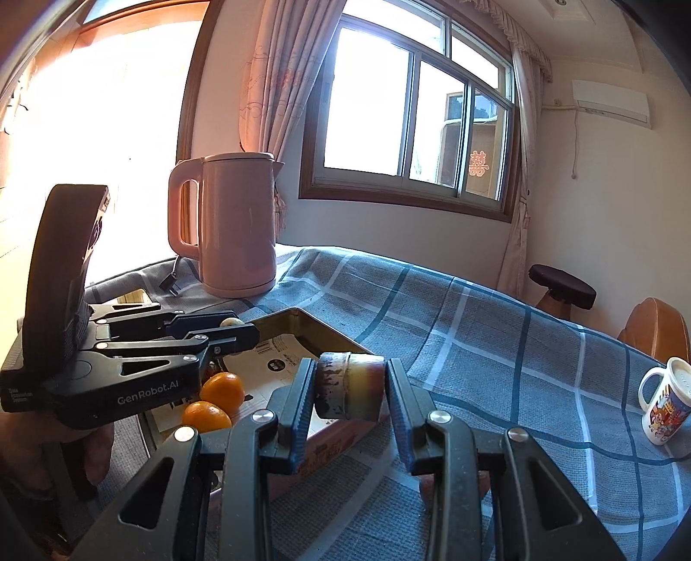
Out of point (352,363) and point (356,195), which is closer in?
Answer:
Point (352,363)
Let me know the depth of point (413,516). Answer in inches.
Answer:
5.2 inches
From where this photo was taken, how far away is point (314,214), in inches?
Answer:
45.8 inches
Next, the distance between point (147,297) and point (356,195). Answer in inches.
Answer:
42.2 inches
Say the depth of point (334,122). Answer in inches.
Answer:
43.0 inches
